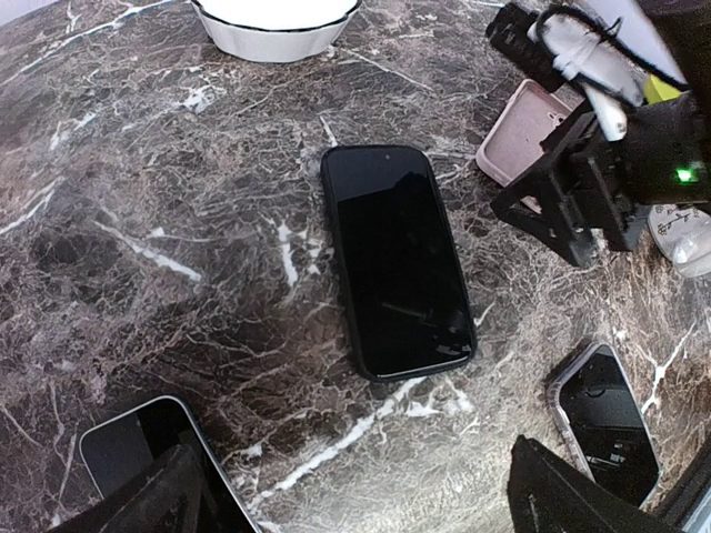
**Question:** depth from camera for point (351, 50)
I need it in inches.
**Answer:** 11.7 inches

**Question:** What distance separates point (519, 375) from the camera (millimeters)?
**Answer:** 227 millimeters

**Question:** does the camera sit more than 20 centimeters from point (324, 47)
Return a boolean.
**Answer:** True

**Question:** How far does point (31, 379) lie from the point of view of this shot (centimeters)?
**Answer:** 16.8 centimeters

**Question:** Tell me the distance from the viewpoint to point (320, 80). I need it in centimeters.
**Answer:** 27.7 centimeters

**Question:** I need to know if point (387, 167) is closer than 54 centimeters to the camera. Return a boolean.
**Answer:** True

